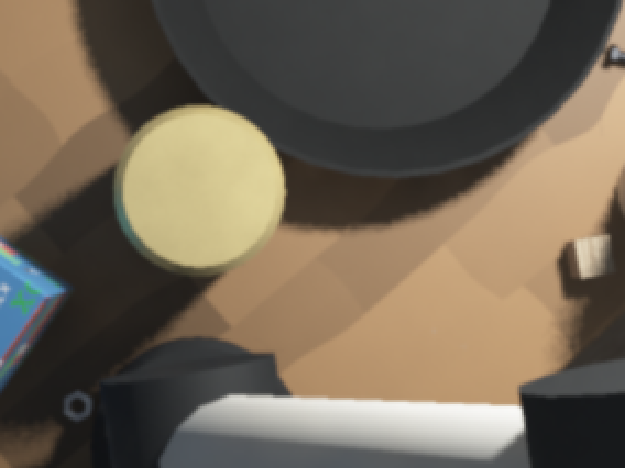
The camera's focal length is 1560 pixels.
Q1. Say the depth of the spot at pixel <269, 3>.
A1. 0.783m

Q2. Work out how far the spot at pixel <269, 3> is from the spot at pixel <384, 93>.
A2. 0.074m

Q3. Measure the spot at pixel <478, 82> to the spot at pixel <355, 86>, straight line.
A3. 0.063m

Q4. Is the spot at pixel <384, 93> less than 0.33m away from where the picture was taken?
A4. no

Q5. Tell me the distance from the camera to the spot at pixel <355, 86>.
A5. 0.786m

